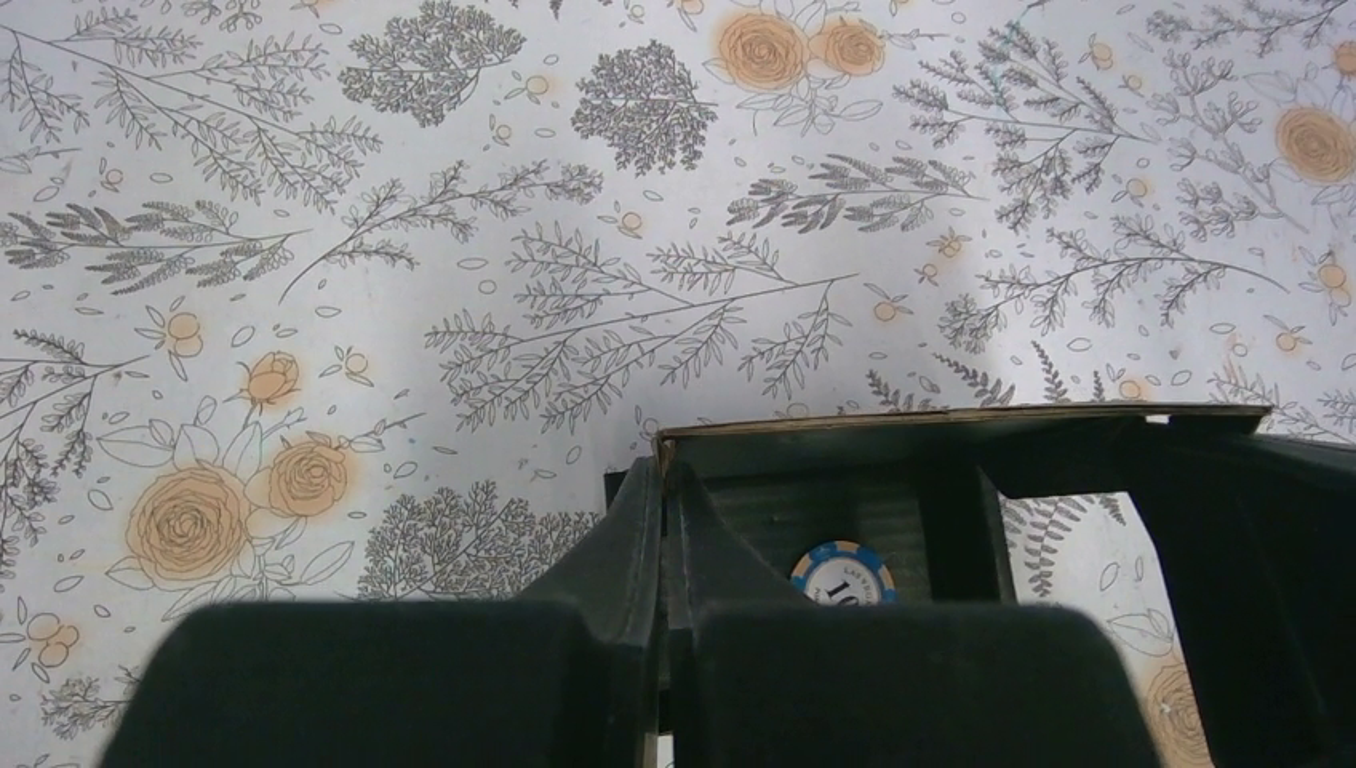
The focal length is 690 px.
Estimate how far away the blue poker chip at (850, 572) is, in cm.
24.9
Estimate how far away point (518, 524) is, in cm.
24.4
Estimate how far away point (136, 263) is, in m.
0.251
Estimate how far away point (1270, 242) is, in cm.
30.0
